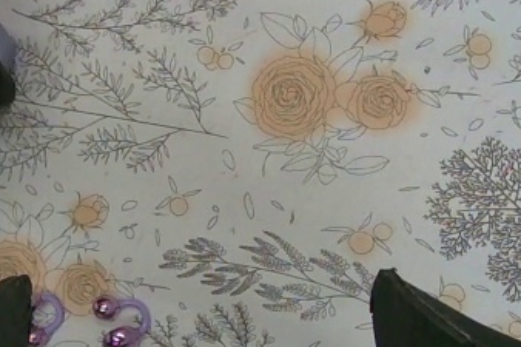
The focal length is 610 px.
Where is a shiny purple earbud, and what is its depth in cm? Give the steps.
Pixel: (43, 327)
Opposite edges: (45, 344), (50, 293)
Span in pixels = sqrt((50 - 45)^2 + (344 - 293)^2) = 51 px
Real span ≈ 2.5 cm
Distance = focal length * real span / span in pixels = 610 * 2.5 / 51 = 29.9 cm
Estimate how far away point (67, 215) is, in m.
0.312
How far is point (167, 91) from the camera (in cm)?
30.7
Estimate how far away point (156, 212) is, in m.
0.303
